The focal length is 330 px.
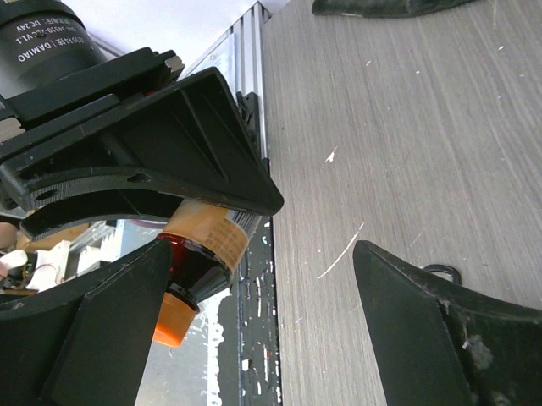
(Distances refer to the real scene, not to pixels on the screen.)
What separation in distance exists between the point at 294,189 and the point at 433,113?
180mm

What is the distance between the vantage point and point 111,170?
12.5cm

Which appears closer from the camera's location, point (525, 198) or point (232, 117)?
point (232, 117)

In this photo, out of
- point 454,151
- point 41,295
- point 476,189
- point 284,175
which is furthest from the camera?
point 284,175

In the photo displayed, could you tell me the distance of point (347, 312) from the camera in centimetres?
33.4

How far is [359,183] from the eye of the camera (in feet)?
1.193

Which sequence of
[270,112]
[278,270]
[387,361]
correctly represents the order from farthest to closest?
[270,112] → [278,270] → [387,361]

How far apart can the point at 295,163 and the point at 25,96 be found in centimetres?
34.7

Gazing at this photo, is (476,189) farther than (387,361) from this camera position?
Yes

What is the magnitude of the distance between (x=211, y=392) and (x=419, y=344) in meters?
0.419

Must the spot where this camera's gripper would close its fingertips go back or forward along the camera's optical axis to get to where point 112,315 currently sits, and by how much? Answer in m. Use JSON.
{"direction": "back", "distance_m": 0.056}

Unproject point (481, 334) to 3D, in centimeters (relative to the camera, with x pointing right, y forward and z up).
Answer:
(4.1, 6.2, -2.4)

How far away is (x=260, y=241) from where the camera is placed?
44.8cm

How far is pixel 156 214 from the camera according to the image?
19.5 centimetres

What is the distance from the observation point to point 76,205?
175 millimetres

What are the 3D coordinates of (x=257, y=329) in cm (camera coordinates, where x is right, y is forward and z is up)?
(-1.2, 41.0, -15.2)

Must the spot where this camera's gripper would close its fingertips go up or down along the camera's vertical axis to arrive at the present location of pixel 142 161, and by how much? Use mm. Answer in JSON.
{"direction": "up", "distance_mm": 37}

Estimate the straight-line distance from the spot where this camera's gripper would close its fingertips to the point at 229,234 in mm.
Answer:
22

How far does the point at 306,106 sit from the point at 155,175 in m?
0.355

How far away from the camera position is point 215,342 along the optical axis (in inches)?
17.86

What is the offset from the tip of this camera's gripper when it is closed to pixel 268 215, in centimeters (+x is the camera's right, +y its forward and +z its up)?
(0.4, 3.2, 1.3)

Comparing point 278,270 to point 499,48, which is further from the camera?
point 278,270

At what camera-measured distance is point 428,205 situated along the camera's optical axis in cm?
30.5

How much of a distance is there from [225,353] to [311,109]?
1.125 feet

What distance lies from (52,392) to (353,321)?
29.6cm

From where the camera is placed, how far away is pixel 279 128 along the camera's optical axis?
0.483 m

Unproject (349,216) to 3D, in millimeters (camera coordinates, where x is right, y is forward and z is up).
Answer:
(90, 362, -10)
